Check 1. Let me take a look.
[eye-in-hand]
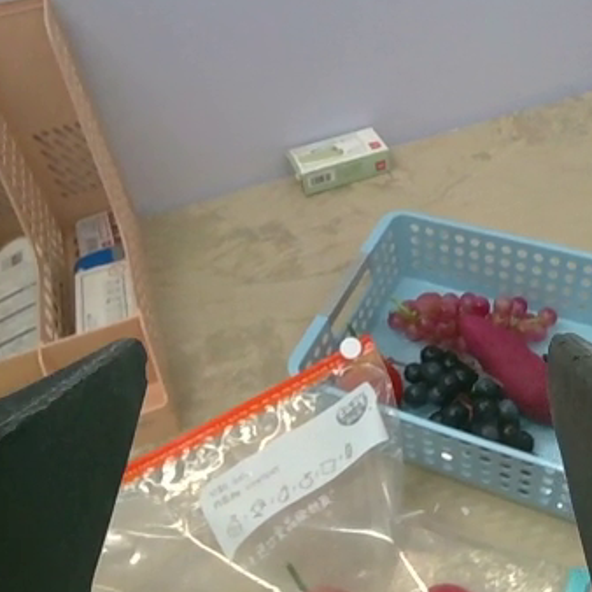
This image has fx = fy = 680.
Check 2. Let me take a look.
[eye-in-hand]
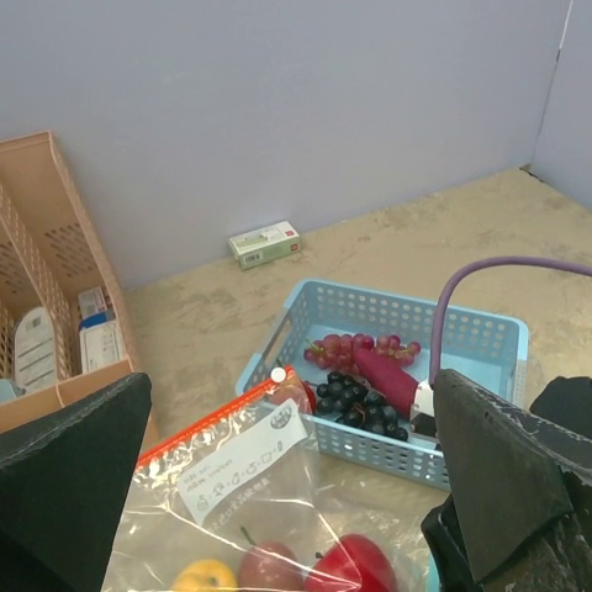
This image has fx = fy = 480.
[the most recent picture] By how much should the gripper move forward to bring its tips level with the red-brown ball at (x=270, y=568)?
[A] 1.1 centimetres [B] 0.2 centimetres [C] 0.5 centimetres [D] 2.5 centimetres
[D]
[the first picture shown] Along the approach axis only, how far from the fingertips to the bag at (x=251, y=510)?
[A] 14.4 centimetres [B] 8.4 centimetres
[B]
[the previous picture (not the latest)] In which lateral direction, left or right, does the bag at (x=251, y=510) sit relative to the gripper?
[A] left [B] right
[A]
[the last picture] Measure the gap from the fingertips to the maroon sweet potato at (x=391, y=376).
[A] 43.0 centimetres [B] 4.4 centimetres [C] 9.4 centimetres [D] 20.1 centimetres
[A]
